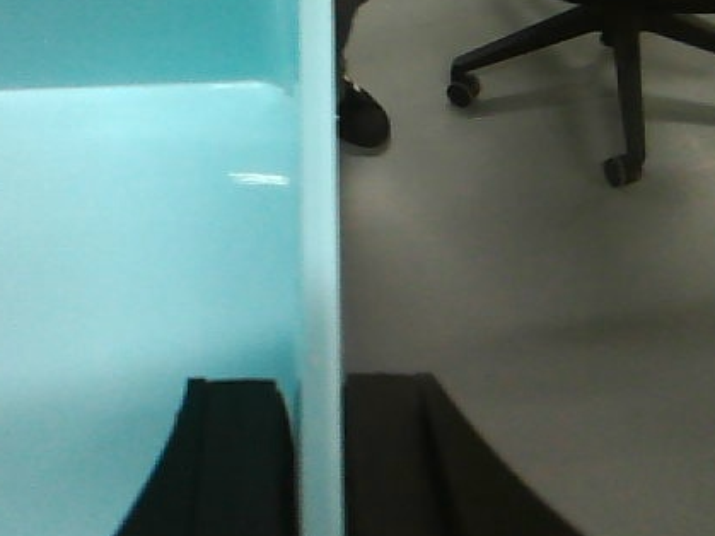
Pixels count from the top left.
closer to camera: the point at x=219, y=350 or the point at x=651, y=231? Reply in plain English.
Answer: Looks like the point at x=219, y=350.
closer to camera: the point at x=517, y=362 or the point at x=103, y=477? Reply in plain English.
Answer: Looks like the point at x=103, y=477.
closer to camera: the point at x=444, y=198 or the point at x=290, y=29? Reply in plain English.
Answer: Looks like the point at x=290, y=29.
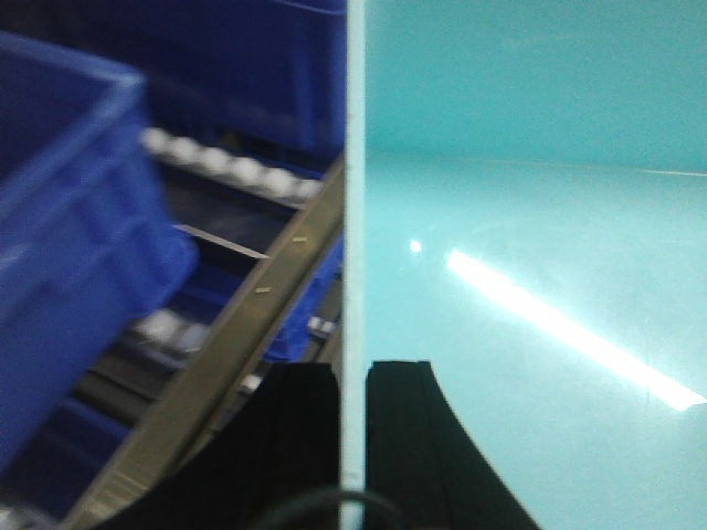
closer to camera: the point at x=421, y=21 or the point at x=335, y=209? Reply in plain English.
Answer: Looks like the point at x=421, y=21.
